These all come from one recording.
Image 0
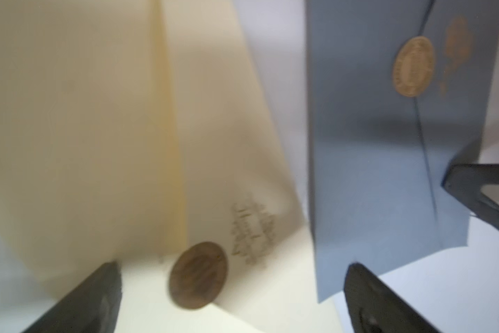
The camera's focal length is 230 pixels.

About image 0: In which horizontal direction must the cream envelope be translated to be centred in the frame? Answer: right
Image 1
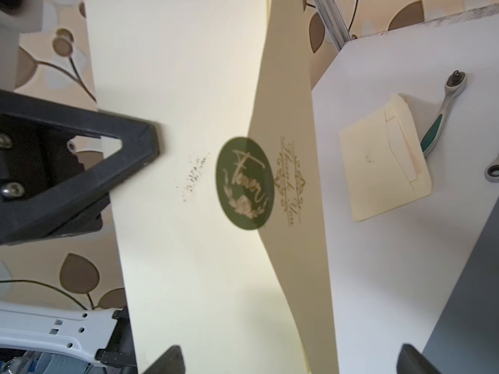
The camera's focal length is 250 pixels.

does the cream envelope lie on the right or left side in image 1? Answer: right
